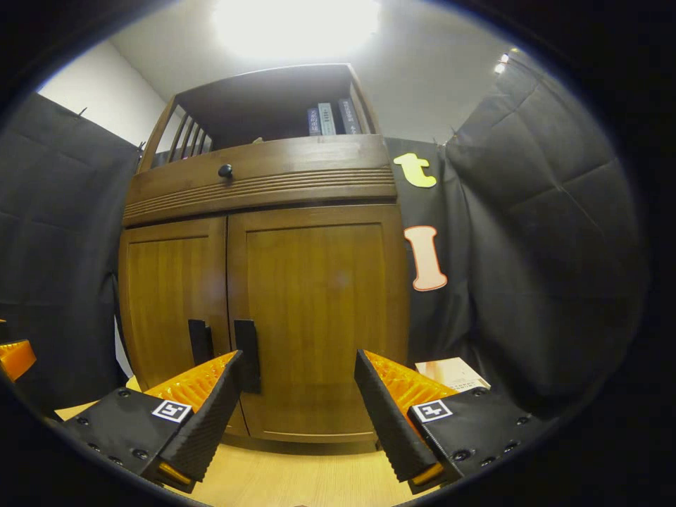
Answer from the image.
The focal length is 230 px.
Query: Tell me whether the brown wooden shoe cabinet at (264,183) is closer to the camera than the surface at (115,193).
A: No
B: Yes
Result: B
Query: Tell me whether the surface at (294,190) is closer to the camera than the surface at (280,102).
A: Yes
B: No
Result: A
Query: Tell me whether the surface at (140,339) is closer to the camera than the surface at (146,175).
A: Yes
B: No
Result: A
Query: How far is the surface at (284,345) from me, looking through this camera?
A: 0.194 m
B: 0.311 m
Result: B
